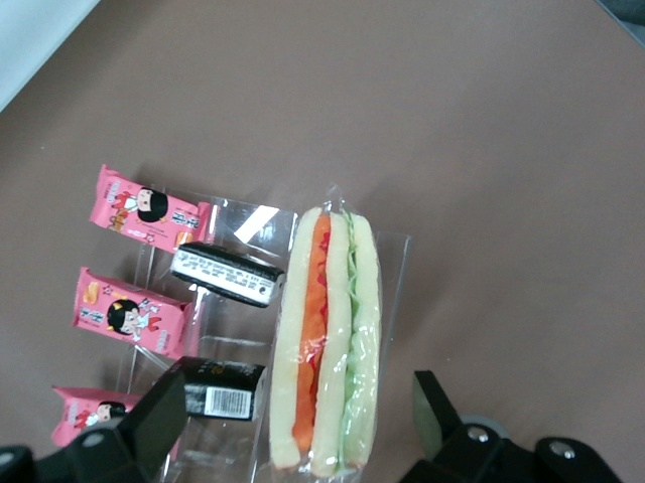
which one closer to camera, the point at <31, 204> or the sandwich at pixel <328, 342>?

Going with the sandwich at pixel <328, 342>.

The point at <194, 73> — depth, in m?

0.414 m or so.

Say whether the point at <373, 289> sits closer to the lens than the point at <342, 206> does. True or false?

True

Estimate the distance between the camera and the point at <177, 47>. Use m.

Looks like 0.413 m.

